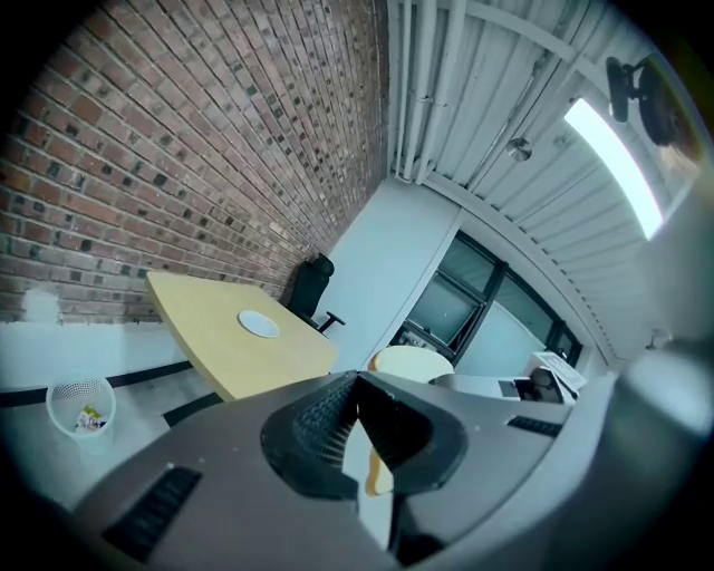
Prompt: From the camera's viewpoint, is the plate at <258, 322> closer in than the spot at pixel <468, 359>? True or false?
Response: true

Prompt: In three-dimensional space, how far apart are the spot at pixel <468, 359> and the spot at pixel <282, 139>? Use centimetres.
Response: 294.3 centimetres

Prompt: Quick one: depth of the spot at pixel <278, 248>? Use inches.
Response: 45.0 inches

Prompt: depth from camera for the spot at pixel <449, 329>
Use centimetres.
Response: 217.3 centimetres

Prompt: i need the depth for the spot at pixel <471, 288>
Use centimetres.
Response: 208.3 centimetres

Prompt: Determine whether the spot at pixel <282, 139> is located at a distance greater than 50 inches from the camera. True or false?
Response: false

